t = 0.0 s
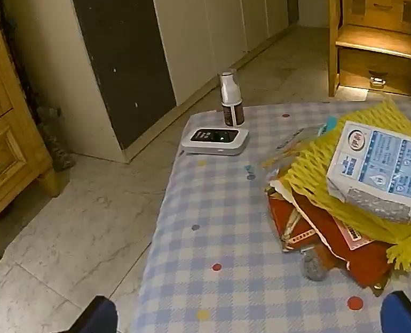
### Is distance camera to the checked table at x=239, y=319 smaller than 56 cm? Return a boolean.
True

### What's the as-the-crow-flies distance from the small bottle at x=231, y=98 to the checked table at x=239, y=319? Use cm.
34.6

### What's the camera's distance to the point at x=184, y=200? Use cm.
41.7

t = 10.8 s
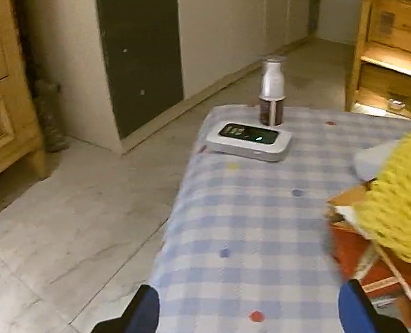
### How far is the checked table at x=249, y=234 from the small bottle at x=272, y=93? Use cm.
20.7

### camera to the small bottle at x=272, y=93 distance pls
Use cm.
41.0

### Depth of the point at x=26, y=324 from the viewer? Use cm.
64.5

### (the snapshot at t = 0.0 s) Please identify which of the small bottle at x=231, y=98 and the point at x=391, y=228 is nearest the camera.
point at x=391, y=228

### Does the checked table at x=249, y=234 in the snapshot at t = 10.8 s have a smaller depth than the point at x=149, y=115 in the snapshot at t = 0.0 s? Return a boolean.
True

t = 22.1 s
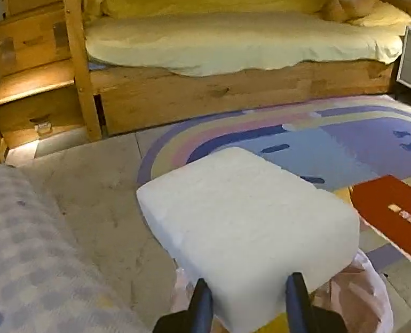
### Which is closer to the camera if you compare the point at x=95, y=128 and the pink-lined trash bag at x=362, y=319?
pink-lined trash bag at x=362, y=319

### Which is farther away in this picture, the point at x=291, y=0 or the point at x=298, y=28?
point at x=291, y=0

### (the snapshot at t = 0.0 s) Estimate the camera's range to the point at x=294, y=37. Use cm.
240.7

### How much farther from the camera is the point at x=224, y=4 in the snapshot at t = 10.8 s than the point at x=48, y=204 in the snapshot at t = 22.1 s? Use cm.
102.3

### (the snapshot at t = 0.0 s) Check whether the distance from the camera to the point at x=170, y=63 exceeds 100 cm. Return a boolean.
True

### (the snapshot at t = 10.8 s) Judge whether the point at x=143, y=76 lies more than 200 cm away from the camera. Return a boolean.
False

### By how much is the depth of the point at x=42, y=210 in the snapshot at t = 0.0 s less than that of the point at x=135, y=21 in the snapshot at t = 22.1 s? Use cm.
32.3

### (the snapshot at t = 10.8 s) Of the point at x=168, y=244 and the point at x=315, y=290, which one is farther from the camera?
point at x=168, y=244

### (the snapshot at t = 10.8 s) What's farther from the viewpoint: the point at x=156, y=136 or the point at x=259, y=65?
point at x=259, y=65

